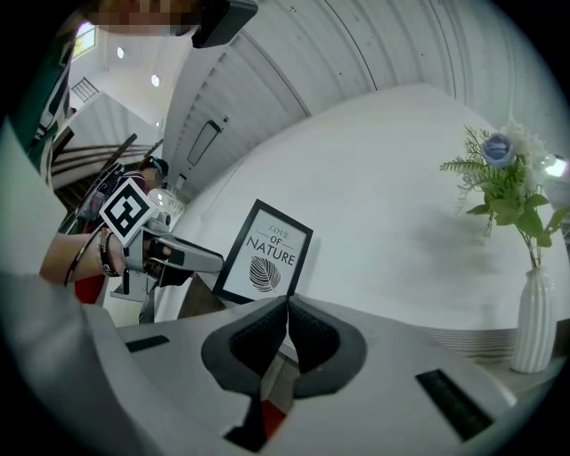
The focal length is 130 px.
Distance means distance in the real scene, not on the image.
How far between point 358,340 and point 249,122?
212.2 centimetres

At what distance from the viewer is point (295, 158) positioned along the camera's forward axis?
27.42 inches

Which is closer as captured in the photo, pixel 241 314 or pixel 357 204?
pixel 241 314

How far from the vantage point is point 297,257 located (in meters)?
0.29

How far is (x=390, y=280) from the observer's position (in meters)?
0.20

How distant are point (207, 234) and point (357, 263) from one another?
1013 mm

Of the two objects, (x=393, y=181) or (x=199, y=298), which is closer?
(x=393, y=181)

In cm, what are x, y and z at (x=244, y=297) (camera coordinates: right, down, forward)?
(-7.7, 12.5, 22.2)

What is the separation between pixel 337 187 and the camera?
394 mm

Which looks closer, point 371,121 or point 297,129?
point 371,121

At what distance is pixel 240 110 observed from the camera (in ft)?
4.44

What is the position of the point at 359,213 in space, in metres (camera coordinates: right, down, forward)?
(0.179, -0.039, 0.306)

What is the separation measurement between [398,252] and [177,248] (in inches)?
14.27

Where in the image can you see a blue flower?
(499, 150)

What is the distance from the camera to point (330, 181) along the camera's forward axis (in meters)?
0.43

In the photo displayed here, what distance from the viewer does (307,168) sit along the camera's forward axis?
564mm

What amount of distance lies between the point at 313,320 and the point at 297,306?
0.02 m

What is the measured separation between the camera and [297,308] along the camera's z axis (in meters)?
0.09
